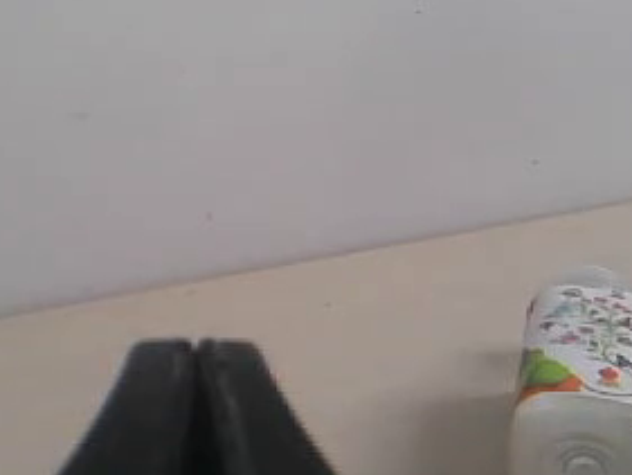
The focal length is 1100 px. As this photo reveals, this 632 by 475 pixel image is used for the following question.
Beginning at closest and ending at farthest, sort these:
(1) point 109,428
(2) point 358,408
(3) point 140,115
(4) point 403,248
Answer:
(1) point 109,428, (2) point 358,408, (3) point 140,115, (4) point 403,248

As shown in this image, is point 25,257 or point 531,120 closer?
point 25,257

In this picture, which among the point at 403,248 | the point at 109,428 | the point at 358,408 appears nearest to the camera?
the point at 109,428

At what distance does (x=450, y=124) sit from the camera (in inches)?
31.07

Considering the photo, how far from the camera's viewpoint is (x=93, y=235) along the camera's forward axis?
71.8 centimetres

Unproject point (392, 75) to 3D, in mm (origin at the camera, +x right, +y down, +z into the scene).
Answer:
(52, -110, 754)

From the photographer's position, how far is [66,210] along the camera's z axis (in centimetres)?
70.3

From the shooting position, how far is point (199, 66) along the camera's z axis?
27.42 inches

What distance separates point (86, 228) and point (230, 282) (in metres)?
0.11

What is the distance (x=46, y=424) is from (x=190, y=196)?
198 mm

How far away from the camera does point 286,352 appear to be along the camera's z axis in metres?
0.67

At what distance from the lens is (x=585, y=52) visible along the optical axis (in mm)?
806

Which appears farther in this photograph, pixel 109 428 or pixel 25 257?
pixel 25 257

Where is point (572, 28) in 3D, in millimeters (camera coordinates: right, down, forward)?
(179, -147, 792)

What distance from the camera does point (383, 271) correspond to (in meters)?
0.77

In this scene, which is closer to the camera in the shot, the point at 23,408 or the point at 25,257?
the point at 23,408

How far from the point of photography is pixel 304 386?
62.9cm

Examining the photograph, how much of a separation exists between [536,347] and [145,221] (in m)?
0.29

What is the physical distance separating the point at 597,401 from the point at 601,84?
0.39 m

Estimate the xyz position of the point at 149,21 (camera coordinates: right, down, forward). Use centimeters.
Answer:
(-10.2, -13.3, 67.1)

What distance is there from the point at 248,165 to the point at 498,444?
258 millimetres

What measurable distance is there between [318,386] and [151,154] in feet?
0.62

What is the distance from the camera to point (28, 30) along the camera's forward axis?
0.64 metres
